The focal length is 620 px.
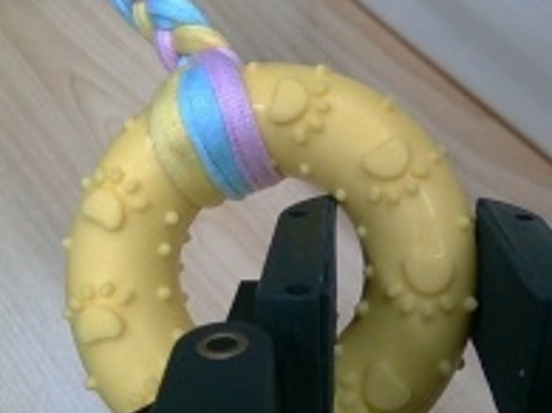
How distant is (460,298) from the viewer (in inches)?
3.52

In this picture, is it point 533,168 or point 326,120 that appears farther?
point 533,168

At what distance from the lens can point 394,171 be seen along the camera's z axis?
0.091m

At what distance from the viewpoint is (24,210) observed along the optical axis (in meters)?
0.269

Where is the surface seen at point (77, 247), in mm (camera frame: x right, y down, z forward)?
(-30, 7, 100)

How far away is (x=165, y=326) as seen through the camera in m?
0.098

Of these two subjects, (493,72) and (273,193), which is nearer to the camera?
(493,72)

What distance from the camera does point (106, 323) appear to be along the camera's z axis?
96 millimetres

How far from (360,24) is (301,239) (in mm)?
216

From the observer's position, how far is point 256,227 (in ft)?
0.815

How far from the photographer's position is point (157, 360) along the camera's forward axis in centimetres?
9.6

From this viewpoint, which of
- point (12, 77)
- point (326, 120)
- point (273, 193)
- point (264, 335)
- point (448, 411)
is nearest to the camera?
point (264, 335)

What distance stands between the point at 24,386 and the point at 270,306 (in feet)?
0.636

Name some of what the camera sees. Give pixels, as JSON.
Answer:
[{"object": "yellow ring toy", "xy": [417, 264]}]

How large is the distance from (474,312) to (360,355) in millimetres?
19

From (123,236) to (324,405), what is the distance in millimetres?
41

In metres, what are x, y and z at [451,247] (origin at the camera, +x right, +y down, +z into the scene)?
(0.026, 0.006, 0.089)

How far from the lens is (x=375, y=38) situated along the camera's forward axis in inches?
10.95
